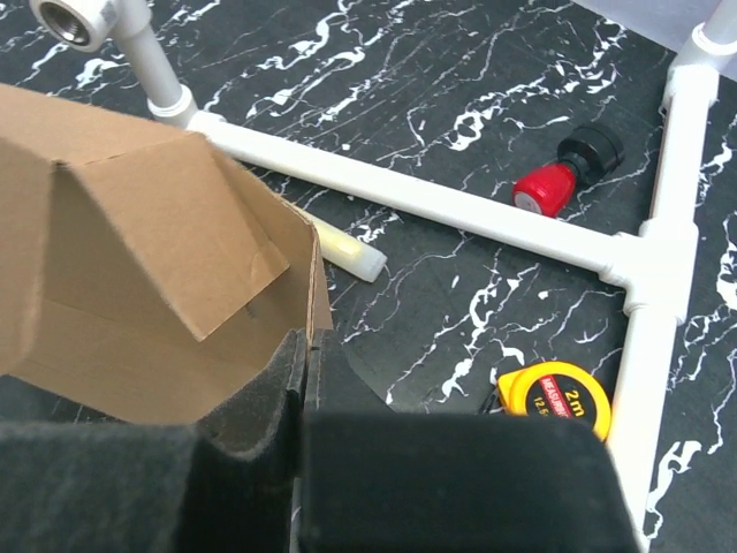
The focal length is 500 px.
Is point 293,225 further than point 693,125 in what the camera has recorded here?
No

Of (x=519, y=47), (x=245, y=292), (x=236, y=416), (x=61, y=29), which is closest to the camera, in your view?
(x=236, y=416)

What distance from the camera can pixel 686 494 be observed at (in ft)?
0.97

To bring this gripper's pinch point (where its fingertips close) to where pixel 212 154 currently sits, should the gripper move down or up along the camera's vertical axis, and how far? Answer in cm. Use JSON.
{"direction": "up", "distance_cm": 6.2}

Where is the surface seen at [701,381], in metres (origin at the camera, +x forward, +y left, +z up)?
(0.321, -0.207, -0.066)

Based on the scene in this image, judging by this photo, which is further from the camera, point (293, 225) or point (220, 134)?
point (220, 134)

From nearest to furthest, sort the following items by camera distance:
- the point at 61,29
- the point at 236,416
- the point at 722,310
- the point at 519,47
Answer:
1. the point at 236,416
2. the point at 61,29
3. the point at 722,310
4. the point at 519,47

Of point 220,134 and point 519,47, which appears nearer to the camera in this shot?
point 220,134

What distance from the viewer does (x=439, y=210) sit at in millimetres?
352

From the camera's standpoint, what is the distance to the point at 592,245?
33.2cm

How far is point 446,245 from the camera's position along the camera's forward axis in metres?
0.37

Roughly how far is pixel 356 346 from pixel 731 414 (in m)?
0.23

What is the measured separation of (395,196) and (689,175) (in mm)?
200

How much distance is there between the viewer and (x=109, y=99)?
436 millimetres

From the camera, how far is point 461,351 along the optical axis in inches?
13.10

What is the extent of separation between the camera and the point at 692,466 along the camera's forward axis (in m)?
0.30

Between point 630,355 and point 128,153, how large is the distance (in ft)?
0.97

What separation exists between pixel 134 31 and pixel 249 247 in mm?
210

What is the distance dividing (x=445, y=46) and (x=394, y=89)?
0.07 metres

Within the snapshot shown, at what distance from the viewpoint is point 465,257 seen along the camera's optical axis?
36.1 cm

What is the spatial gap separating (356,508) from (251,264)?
15.8 centimetres

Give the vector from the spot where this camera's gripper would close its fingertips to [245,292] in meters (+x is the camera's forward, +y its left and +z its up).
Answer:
(0.027, 0.026, 0.014)

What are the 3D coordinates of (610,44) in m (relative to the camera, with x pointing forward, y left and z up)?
(0.443, -0.208, 0.200)

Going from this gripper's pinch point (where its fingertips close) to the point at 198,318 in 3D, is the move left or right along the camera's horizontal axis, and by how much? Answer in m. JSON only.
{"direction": "left", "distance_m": 0.036}

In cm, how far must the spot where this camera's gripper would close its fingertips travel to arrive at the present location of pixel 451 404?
19.4

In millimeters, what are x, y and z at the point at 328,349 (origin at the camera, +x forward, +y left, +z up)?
(121, 10, -18)

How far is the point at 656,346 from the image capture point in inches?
12.00
